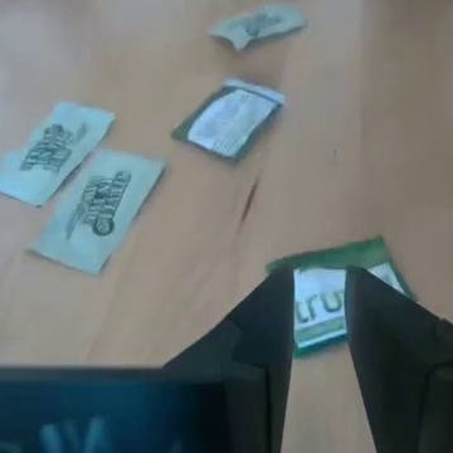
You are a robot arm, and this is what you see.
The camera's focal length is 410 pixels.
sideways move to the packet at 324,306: 5 mm right
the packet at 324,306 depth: 154 mm
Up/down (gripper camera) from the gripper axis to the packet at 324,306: down
